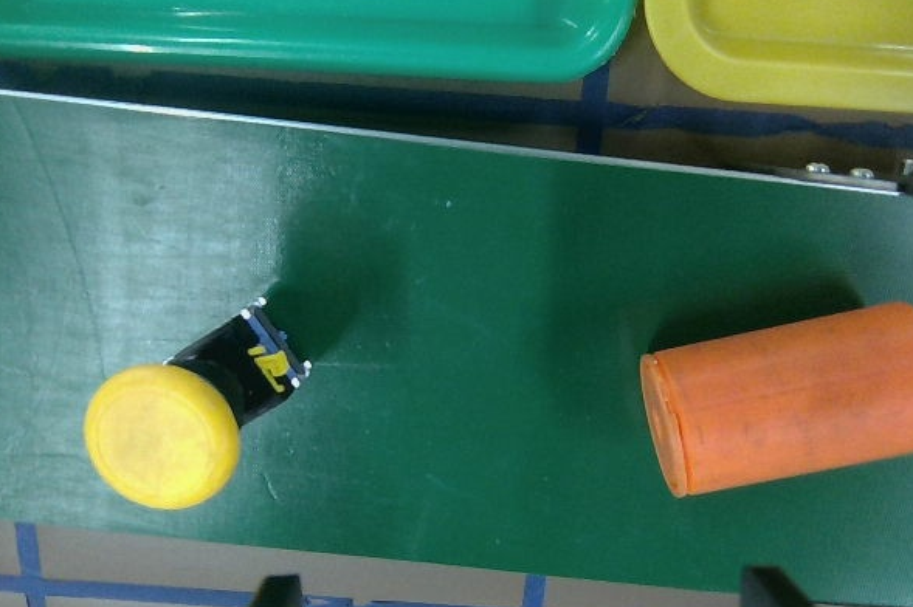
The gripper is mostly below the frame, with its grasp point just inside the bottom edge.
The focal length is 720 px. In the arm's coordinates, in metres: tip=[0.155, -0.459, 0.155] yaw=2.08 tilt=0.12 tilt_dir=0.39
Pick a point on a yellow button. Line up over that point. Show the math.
Yellow button: pixel (161, 434)
Where the gripper would land: (501, 432)
Gap right in the image ≈ -0.091 m
Gap up in the image ≈ 0.024 m
Image right, in the arm's axes = (cos(yaw), sin(yaw)) = (cos(2.08), sin(2.08)) = (-0.487, 0.873)
Image up, in the arm's axes = (-sin(yaw), cos(yaw)) = (-0.873, -0.487)
Move = gap right * image right + gap up * image up = -0.091 * (-0.487, 0.873) + 0.024 * (-0.873, -0.487) = (0.023, -0.091) m
New position = tip + move = (0.155, -0.459) + (0.023, -0.091) = (0.178, -0.550) m
Distance to move = sqrt(0.023^2 + (-0.091)^2) = 0.094 m
Lined up already (within 0.02 m)? 0.094 >= 0.02, so no
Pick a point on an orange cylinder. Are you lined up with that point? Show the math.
Orange cylinder: pixel (854, 387)
Where the gripper would land: (501, 432)
Gap right in the image ≈ 0.104 m
Gap up in the image ≈ 0.023 m
Image right, in the arm's axes = (cos(yaw), sin(yaw)) = (cos(2.08), sin(2.08)) = (-0.487, 0.873)
Image up, in the arm's axes = (-sin(yaw), cos(yaw)) = (-0.873, -0.487)
Move = gap right * image right + gap up * image up = 0.104 * (-0.487, 0.873) + 0.023 * (-0.873, -0.487) = (-0.071, 0.080) m
New position = tip + move = (0.155, -0.459) + (-0.071, 0.080) = (0.084, -0.379) m
Distance to move = sqrt((-0.071)^2 + 0.080^2) = 0.107 m
Lined up (within 0.02 m)? 0.107 >= 0.02, so no
